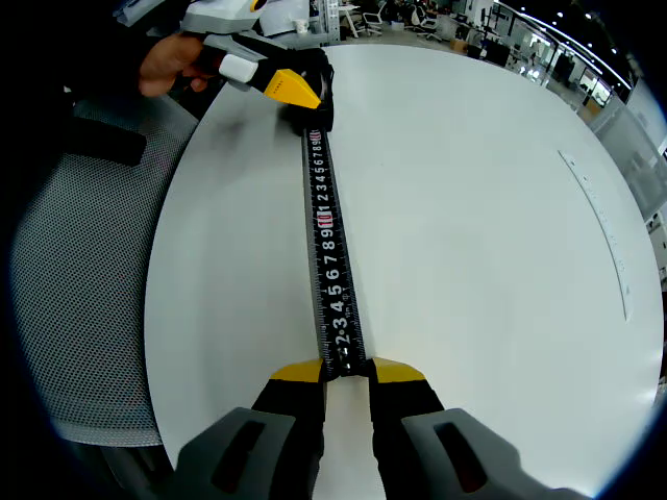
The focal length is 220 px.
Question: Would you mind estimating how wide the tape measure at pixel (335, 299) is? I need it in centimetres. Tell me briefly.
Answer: Around 2.4 cm, I'd say.

